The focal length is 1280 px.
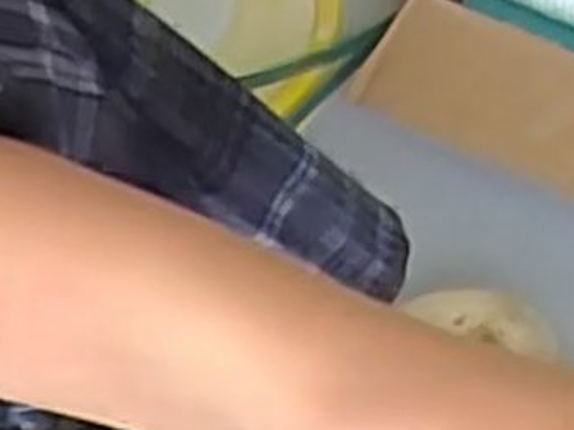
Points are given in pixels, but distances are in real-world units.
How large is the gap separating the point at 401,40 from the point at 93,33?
502mm

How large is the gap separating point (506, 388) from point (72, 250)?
7.9 cm

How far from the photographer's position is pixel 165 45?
1.404 ft

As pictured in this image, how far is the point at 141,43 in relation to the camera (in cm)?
42.1

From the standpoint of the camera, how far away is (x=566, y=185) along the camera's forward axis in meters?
0.81

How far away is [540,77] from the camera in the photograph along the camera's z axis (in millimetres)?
826

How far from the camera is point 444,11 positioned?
87.3cm

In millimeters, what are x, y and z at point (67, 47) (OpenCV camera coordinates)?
(-62, -47, 381)

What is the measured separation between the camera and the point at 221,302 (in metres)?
0.22

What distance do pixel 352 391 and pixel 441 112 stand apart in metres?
0.65

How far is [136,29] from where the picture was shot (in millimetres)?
418

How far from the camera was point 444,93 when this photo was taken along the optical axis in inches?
33.11

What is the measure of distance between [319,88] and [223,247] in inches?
27.41

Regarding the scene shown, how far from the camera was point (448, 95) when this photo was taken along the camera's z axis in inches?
33.09

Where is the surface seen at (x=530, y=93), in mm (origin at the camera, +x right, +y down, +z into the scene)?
(157, -79, 825)

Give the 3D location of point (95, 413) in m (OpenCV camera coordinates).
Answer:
(-0.036, 0.038, 0.246)
